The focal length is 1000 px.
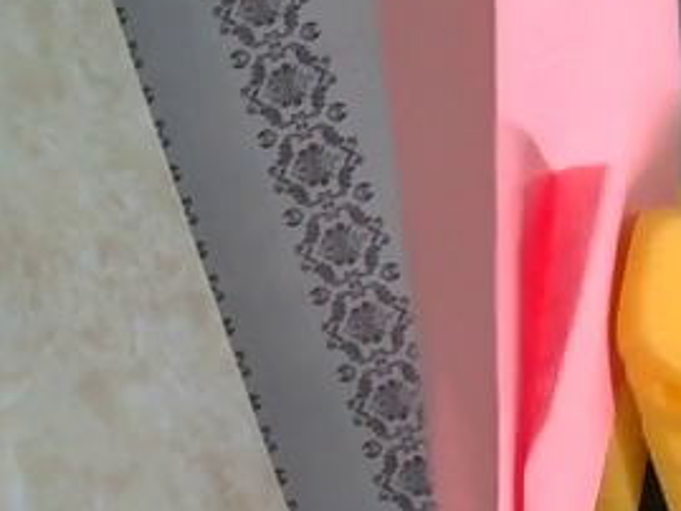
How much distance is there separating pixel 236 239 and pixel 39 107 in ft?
0.718

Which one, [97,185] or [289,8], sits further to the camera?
[289,8]

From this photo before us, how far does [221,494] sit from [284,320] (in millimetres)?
183

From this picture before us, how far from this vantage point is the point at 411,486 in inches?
28.66

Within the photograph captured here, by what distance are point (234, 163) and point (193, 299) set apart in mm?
145

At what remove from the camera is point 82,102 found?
615 mm

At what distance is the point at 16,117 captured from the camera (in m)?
0.550

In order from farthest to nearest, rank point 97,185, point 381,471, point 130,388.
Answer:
point 381,471
point 97,185
point 130,388

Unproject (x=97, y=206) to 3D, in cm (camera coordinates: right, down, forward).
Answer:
(-13.2, -2.5, 58.8)

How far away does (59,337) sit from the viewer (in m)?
0.513

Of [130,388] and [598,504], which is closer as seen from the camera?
[598,504]

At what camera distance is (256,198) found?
0.758 meters

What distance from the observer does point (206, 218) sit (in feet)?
2.524

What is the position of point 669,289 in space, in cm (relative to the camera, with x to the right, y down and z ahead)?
(3.5, 0.3, 10.3)

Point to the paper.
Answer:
(525, 269)

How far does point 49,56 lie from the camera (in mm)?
602

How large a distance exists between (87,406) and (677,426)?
43.4cm

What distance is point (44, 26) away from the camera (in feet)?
1.993
